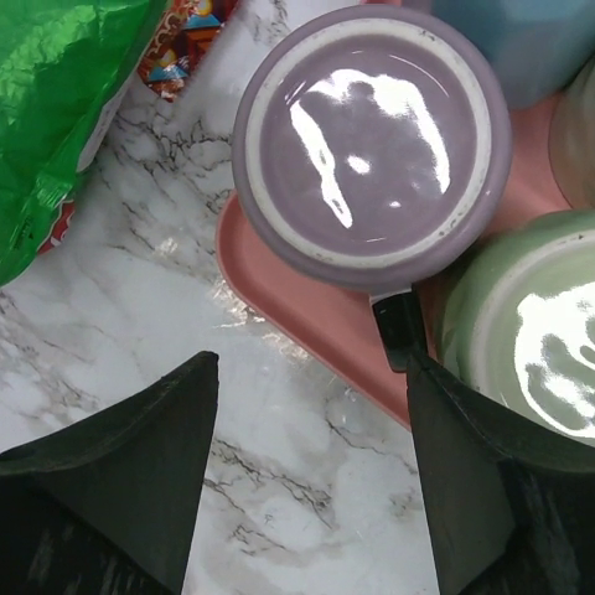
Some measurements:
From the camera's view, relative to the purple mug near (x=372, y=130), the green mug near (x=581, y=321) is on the right.
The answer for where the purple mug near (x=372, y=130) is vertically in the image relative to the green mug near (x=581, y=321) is up.
